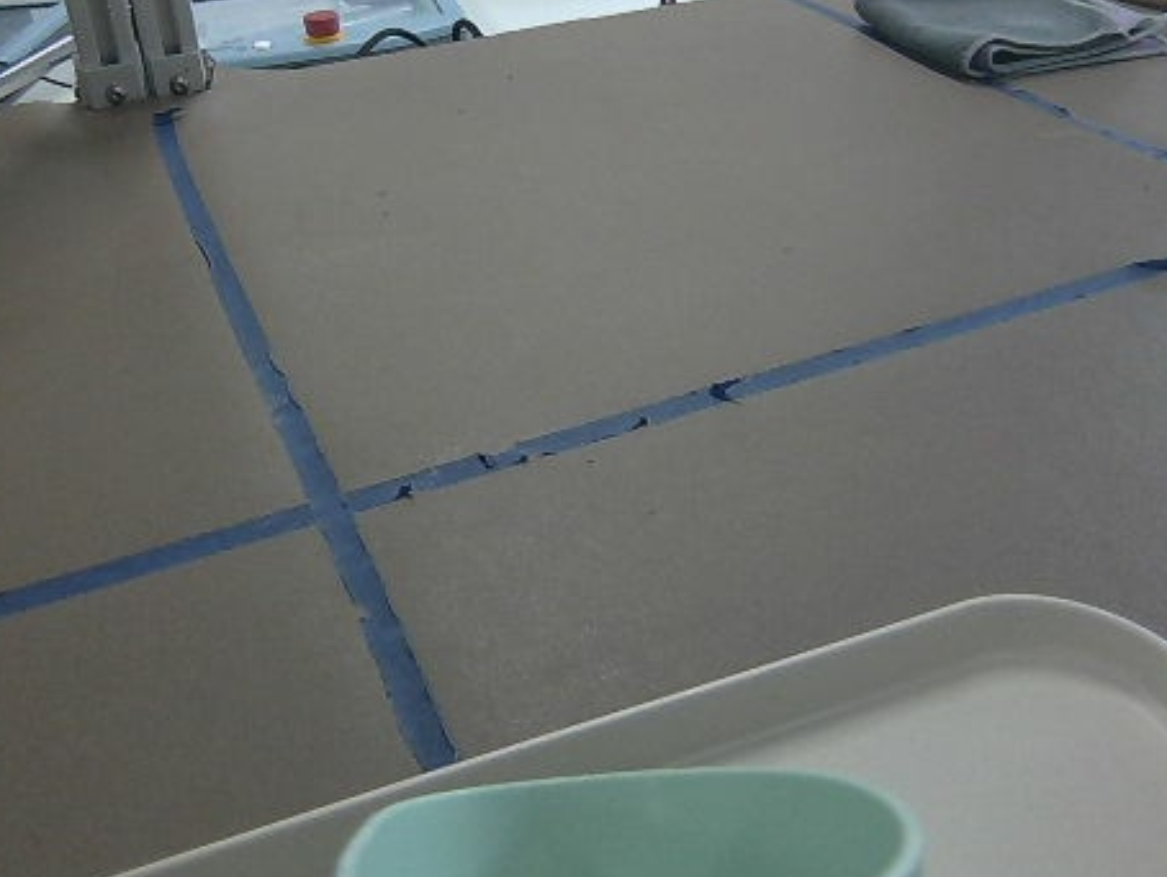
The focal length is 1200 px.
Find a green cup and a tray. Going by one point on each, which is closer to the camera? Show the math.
Green cup: at (721, 847), depth ≈ 17.8 cm
Tray: at (1086, 783), depth ≈ 24.8 cm
Comparison: 17.8 < 24.8
Closer to the camera: green cup
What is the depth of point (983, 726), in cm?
26.1
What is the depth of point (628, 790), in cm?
18.0
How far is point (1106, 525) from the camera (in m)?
0.320
